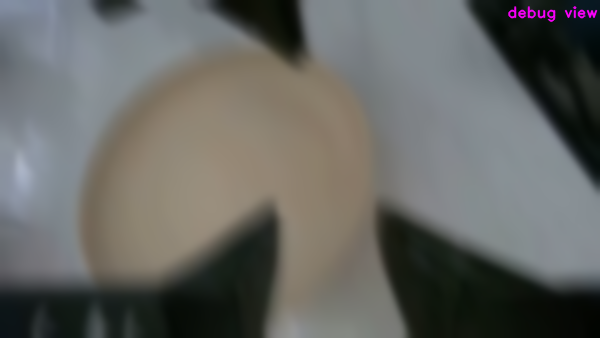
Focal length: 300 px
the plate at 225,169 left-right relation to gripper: left
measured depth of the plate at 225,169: 25.7 cm
